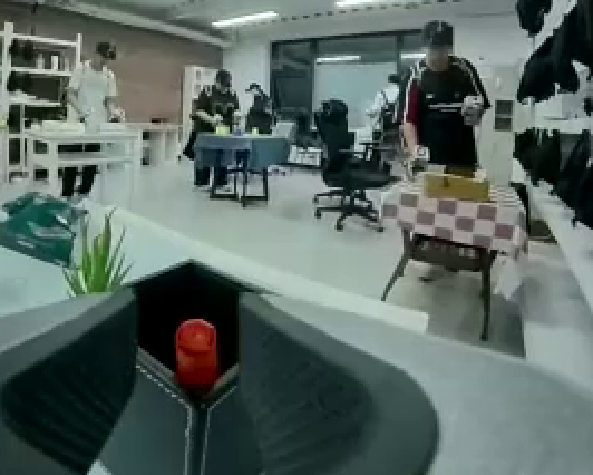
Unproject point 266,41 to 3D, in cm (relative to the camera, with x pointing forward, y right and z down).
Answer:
(430.3, -30.5, -276.1)

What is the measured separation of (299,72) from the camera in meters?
4.611

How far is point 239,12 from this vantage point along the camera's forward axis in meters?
3.921

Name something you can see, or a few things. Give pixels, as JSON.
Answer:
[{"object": "red cap", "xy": [197, 353]}]

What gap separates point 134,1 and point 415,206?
14.918 ft

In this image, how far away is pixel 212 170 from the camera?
3561 mm

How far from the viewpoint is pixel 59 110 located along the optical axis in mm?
3382

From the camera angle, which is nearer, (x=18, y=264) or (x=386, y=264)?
(x=18, y=264)

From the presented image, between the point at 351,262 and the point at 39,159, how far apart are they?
2.382 metres

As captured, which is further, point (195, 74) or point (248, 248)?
point (195, 74)

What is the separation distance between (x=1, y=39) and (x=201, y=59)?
311.7 centimetres

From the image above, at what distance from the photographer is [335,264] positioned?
2450mm

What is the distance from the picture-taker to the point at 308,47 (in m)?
4.450

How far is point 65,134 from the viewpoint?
180.6cm

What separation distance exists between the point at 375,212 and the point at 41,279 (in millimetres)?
3407

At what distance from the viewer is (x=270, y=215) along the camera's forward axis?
10.980 feet

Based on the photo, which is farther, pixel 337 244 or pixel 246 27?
pixel 246 27

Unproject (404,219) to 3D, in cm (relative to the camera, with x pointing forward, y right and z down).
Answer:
(169.4, 51.8, -7.2)
